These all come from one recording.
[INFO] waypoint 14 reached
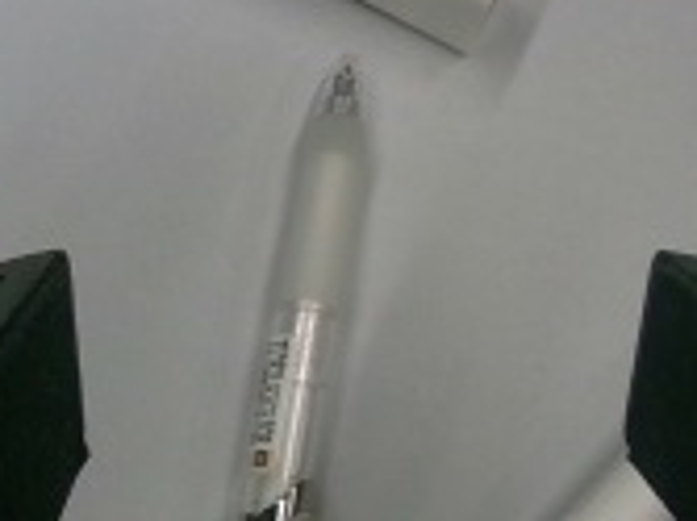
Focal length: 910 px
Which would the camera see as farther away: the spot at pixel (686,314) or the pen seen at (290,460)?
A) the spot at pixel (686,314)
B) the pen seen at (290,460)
B
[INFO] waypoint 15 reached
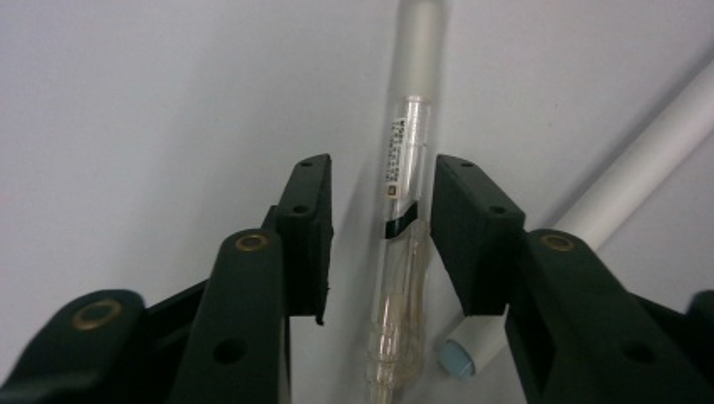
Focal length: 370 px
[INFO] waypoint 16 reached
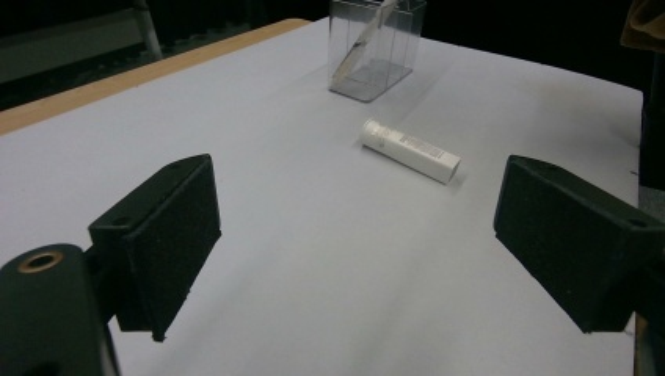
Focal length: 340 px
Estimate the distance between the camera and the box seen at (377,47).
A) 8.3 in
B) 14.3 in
B
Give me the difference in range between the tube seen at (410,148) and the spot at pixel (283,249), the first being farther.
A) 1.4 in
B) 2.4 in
B
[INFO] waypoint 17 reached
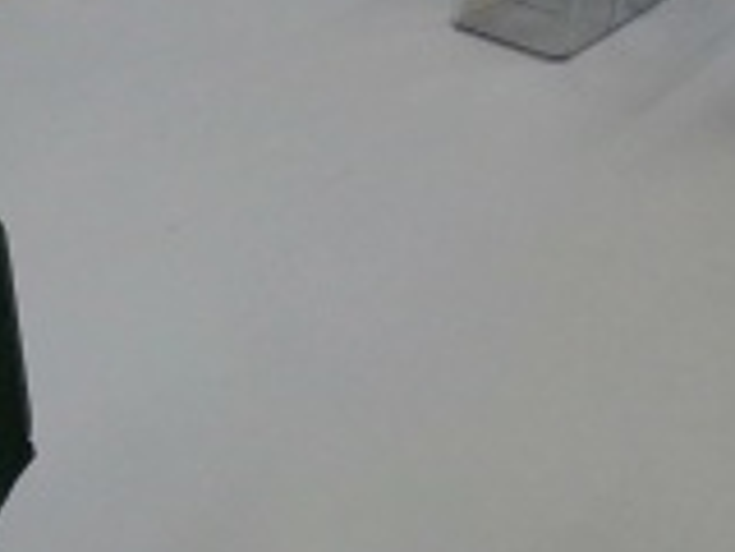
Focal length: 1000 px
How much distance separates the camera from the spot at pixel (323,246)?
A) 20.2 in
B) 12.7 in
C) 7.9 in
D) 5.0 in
B
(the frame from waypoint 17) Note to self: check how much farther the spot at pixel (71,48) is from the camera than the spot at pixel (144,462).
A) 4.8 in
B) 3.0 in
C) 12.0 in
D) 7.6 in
D
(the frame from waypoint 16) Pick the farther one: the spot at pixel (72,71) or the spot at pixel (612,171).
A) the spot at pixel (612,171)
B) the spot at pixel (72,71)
B
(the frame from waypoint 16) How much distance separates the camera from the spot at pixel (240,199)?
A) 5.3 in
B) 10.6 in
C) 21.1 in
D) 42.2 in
B
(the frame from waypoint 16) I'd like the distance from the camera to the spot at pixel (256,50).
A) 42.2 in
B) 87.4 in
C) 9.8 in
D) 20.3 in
D
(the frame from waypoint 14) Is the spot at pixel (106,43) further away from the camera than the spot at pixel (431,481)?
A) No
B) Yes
B
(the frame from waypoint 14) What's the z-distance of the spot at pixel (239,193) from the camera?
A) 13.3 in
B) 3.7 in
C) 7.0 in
C
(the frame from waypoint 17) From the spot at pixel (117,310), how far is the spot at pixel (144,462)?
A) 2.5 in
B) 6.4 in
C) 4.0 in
A
